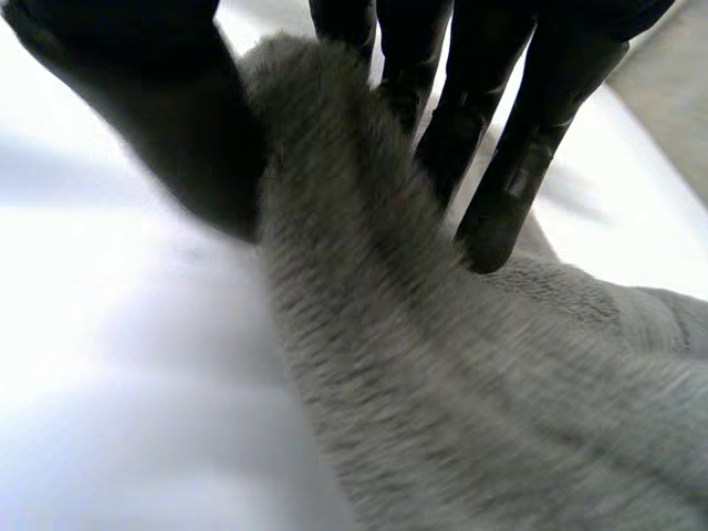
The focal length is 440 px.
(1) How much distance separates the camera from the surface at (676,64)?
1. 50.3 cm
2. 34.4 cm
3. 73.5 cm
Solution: 3
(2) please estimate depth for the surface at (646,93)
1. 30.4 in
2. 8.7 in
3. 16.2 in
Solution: 1
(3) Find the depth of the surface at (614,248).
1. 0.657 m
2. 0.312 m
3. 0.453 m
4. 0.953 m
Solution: 3
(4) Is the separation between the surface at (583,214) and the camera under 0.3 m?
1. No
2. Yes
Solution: 1
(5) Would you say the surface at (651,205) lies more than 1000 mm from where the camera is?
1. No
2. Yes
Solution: 1
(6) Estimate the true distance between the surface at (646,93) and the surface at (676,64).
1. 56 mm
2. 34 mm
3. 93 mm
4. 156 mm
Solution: 1
